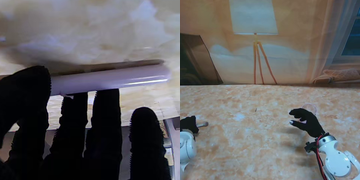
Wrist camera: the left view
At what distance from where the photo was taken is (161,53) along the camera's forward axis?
0.362 feet

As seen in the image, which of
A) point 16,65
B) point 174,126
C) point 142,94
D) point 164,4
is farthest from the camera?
point 174,126

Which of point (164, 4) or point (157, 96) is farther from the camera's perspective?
point (157, 96)

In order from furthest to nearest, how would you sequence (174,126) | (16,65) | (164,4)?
(174,126)
(16,65)
(164,4)

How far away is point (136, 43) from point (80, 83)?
0.037 metres

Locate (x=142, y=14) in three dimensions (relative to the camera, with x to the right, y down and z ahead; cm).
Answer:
(1.9, -2.8, 7.4)

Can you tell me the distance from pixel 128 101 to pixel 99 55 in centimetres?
13.2

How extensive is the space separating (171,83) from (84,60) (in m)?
0.101

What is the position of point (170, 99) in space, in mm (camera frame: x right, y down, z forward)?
(92, 12, 245)

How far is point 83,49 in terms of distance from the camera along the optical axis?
0.297 ft

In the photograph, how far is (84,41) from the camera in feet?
0.274

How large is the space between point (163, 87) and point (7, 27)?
155 millimetres

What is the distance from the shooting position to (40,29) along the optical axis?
6.9cm

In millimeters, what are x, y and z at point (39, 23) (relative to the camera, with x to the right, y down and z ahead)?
(-19, -25, 66)

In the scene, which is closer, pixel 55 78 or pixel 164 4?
pixel 164 4

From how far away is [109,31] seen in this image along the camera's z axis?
0.263 ft

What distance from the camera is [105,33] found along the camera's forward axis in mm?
81

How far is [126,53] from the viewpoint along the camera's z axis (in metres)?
0.103

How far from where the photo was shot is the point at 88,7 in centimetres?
6.3

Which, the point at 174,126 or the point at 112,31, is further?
the point at 174,126

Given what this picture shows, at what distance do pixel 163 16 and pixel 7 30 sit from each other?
60 millimetres

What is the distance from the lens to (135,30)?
8.4 cm

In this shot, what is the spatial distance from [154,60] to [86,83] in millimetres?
43
